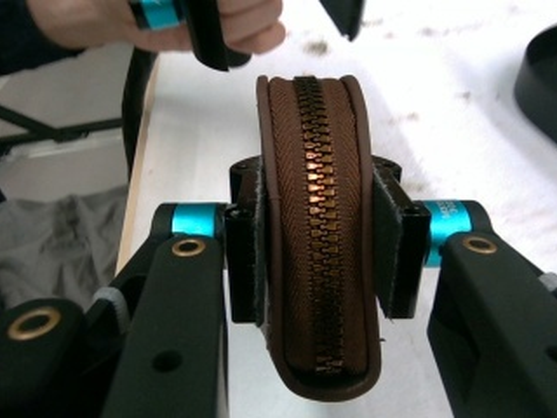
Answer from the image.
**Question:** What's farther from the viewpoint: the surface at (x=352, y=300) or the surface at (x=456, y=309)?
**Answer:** The surface at (x=352, y=300)

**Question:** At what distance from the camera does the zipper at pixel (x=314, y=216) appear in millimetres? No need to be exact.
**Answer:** About 99 mm

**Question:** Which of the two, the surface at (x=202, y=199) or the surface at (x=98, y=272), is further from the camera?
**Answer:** The surface at (x=98, y=272)

